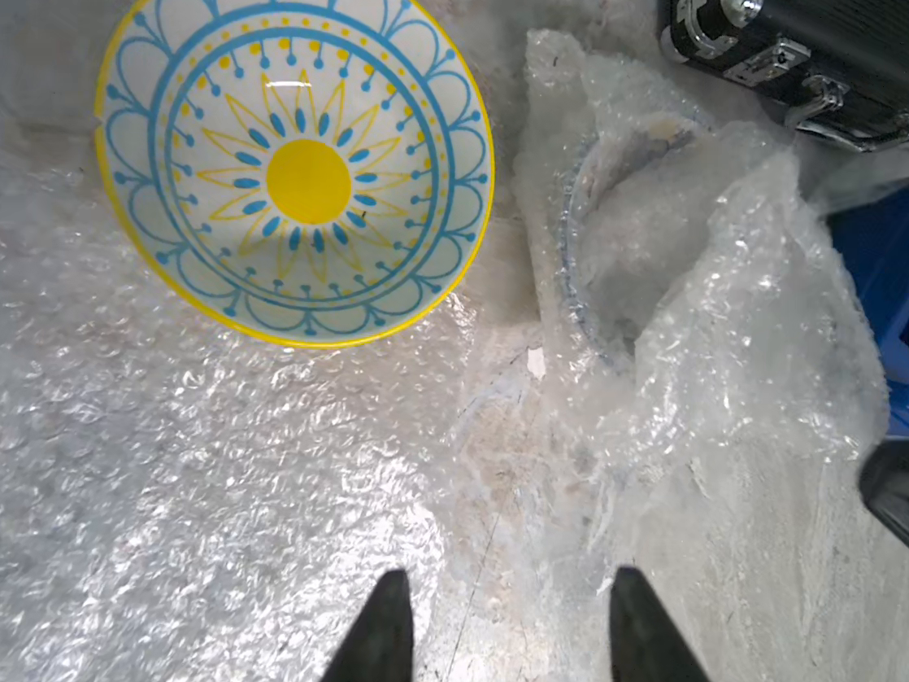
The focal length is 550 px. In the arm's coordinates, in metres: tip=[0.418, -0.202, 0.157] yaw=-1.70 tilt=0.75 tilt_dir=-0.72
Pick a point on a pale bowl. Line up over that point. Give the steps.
Pale bowl: at (293, 142)
Where the gripper would land: (346, 449)
Error right in the image ≈ -0.028 m
Error up in the image ≈ 0.114 m
Image right, in the arm's axes = (cos(yaw), sin(yaw)) = (cos(-1.70), sin(-1.70)) = (-0.129, -0.992)
Image up, in the arm's axes = (-sin(yaw), cos(yaw)) = (0.992, -0.129)
Move = error right * image right + error up * image up = -0.028 * (-0.129, -0.992) + 0.114 * (0.992, -0.129) = (0.117, 0.013) m
New position = tip + move = (0.418, -0.202) + (0.117, 0.013) = (0.535, -0.189) m
Distance to move = sqrt(0.117^2 + 0.013^2) = 0.118 m
Lined up before the move (within 0.02 m)? 0.118 >= 0.02, so no
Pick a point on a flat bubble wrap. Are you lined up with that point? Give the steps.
Flat bubble wrap: at (78, 455)
Where the gripper would land: (346, 449)
Error right in the image ≈ -0.089 m
Error up in the image ≈ 0.005 m
Image right, in the arm's axes = (cos(yaw), sin(yaw)) = (cos(-1.70), sin(-1.70)) = (-0.129, -0.992)
Image up, in the arm's axes = (-sin(yaw), cos(yaw)) = (0.992, -0.129)
Move = error right * image right + error up * image up = -0.089 * (-0.129, -0.992) + 0.005 * (0.992, -0.129) = (0.016, 0.088) m
New position = tip + move = (0.418, -0.202) + (0.016, 0.088) = (0.434, -0.114) m
Distance to move = sqrt(0.016^2 + 0.088^2) = 0.089 m
Lined up (within 0.02 m)? 0.089 >= 0.02, so no
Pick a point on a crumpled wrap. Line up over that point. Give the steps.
Crumpled wrap: at (712, 302)
Where the gripper would land: (346, 449)
Error right in the image ≈ 0.124 m
Error up in the image ≈ 0.055 m
Image right, in the arm's axes = (cos(yaw), sin(yaw)) = (cos(-1.70), sin(-1.70)) = (-0.129, -0.992)
Image up, in the arm's axes = (-sin(yaw), cos(yaw)) = (0.992, -0.129)
Move = error right * image right + error up * image up = 0.124 * (-0.129, -0.992) + 0.055 * (0.992, -0.129) = (0.039, -0.130) m
New position = tip + move = (0.418, -0.202) + (0.039, -0.130) = (0.457, -0.332) m
Distance to move = sqrt(0.039^2 + (-0.130)^2) = 0.136 m
Lined up before the move (within 0.02 m)? 0.136 >= 0.02, so no
